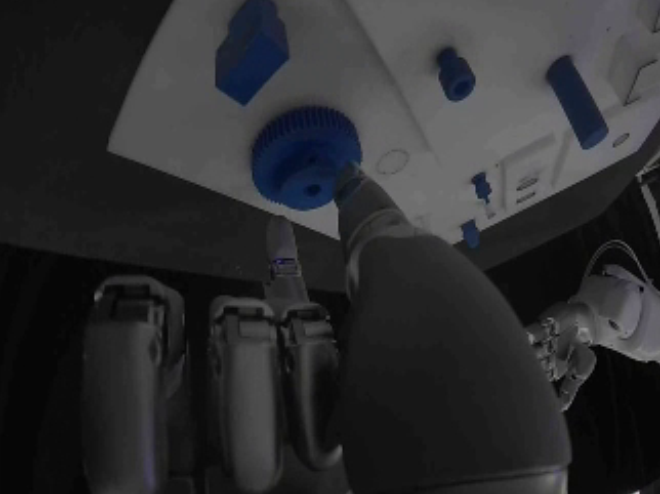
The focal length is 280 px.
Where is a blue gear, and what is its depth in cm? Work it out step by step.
Position in the image: (296, 160)
Opposite edges: (269, 200), (337, 113)
Size in pixels = √((337 − 269)² + (200 − 113)²) = 110 px
True size ≈ 5.6 cm
Distance from the camera = focal length × true size / size in pixels = 280 × 5.6 / 110 = 14.3 cm
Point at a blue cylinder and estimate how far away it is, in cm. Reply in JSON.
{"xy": [566, 83], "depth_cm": 9.9}
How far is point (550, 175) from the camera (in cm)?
25.0
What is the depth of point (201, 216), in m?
0.177
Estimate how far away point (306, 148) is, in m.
0.130
